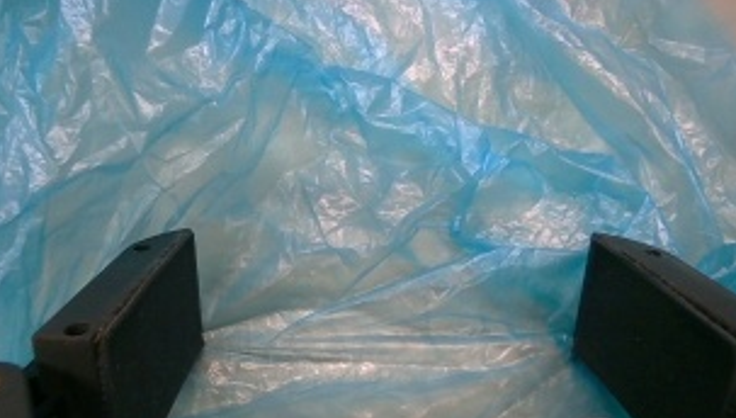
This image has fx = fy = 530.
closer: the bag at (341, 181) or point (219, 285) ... point (219, 285)
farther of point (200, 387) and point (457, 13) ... point (457, 13)
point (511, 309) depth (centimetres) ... 12.2
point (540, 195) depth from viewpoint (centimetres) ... 13.1
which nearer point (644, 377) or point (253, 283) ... point (644, 377)
